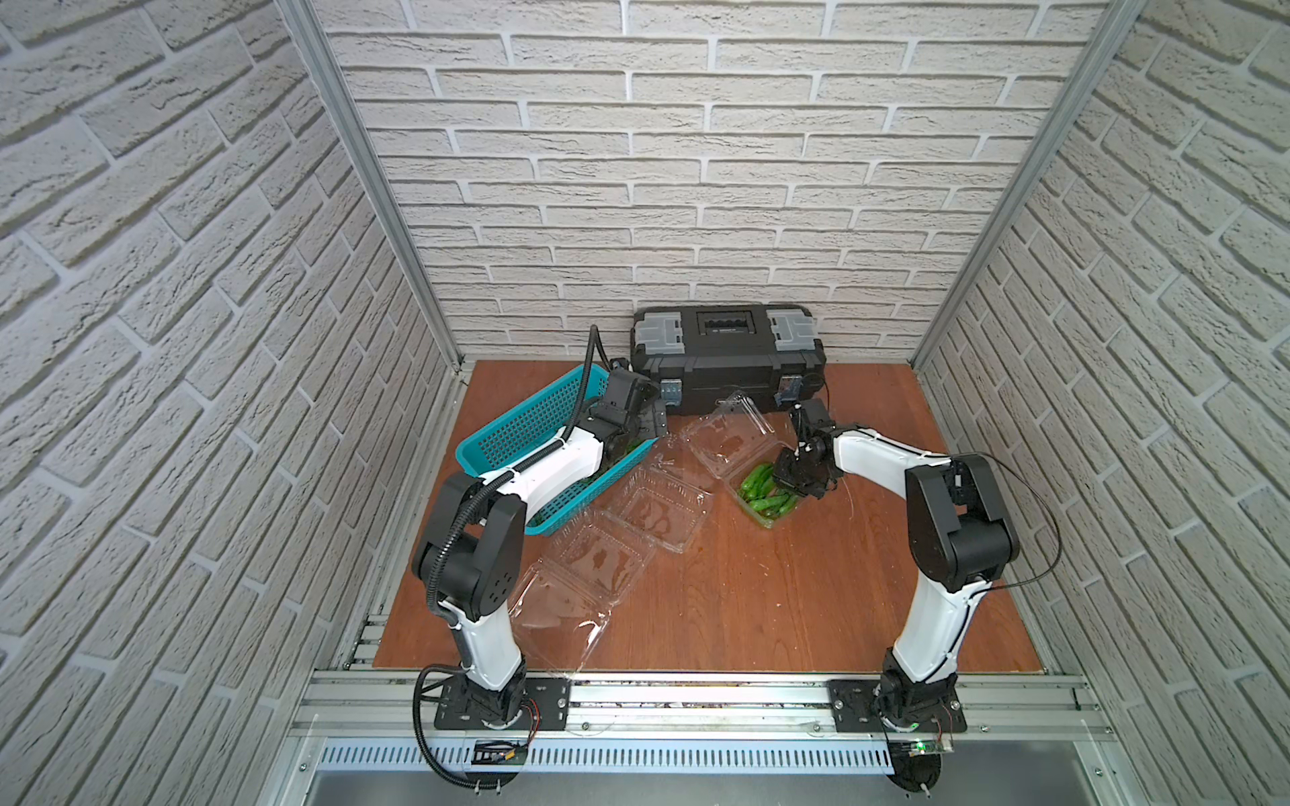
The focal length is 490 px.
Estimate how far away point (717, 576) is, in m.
0.889
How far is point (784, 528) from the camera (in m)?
0.949
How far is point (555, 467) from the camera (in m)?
0.579
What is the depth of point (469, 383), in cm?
119.2
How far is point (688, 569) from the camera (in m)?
0.900
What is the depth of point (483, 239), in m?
1.021
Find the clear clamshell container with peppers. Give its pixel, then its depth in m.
(570, 592), 0.834 m
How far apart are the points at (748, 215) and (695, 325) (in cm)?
24.3
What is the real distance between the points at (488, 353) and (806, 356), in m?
0.795
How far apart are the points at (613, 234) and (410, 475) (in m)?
0.683
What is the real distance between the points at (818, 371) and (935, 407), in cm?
40.9
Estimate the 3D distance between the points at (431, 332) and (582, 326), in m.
0.358
